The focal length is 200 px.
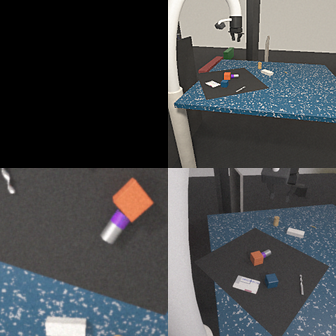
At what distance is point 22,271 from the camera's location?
39.7 cm

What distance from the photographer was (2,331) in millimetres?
471

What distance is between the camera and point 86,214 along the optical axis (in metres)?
0.340

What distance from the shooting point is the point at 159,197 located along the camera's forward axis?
31.8cm

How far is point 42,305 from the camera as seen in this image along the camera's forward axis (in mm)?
429
